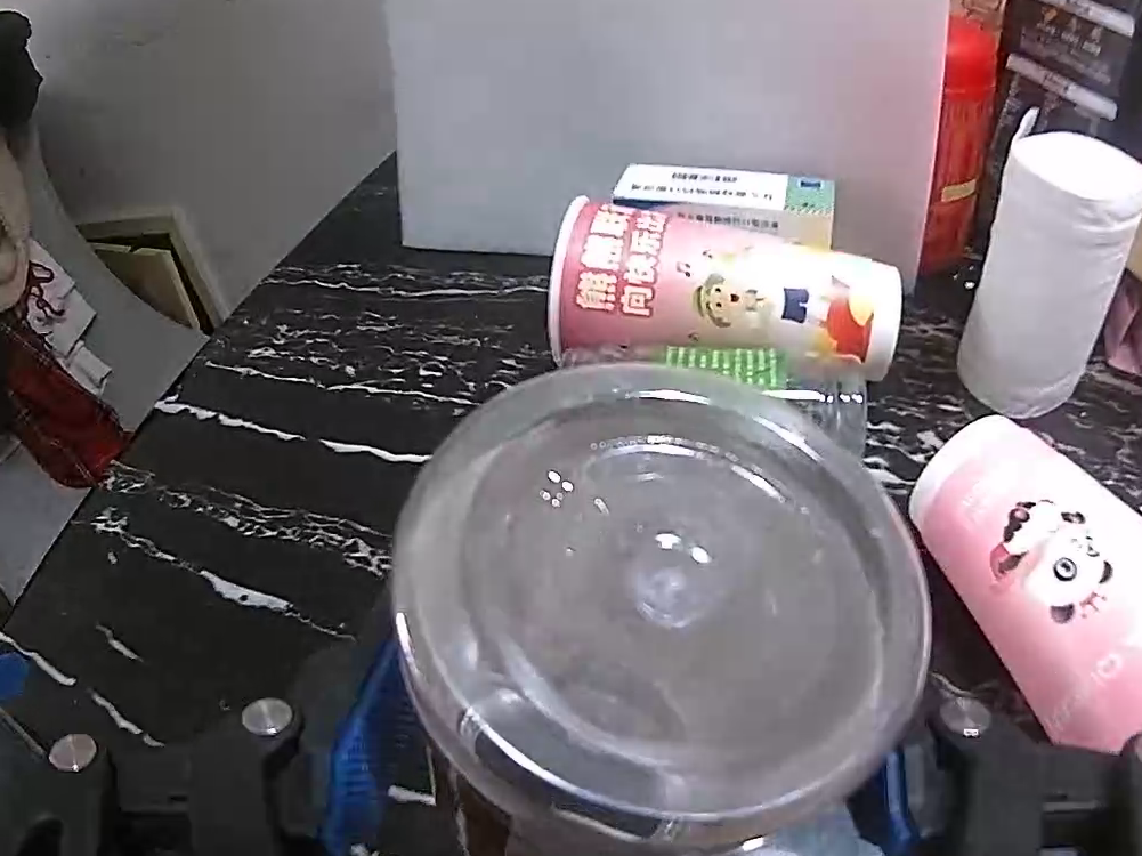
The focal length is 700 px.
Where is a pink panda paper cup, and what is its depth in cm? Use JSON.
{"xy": [631, 274], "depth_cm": 32.1}
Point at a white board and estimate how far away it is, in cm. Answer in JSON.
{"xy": [581, 26], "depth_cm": 36.3}
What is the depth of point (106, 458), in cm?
73.5
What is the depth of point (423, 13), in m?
0.388
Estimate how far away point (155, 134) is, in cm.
77.3
